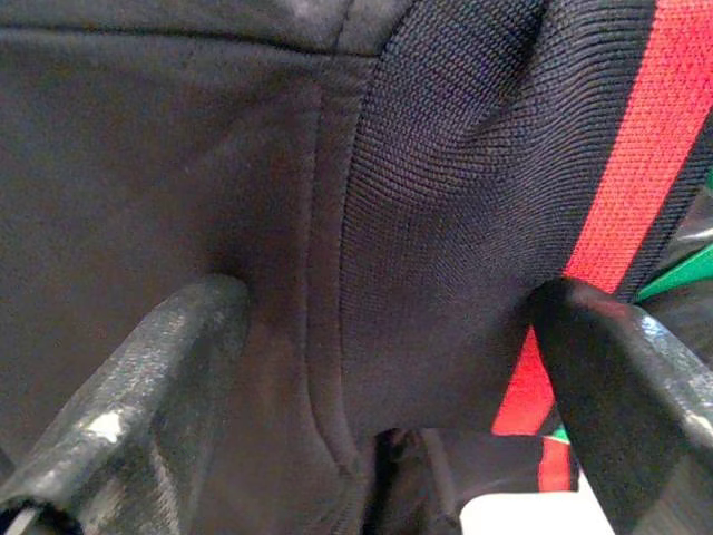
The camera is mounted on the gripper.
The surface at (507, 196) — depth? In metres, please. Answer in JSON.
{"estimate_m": 0.083}
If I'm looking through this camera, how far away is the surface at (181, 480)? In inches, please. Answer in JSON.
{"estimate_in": 2.5}
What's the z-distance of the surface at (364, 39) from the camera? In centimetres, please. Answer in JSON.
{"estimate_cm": 6.5}
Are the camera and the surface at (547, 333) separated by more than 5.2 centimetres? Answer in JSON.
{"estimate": true}
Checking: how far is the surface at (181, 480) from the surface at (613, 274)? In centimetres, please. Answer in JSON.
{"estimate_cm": 9.7}
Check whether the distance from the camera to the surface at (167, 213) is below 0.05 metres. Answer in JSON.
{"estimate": false}
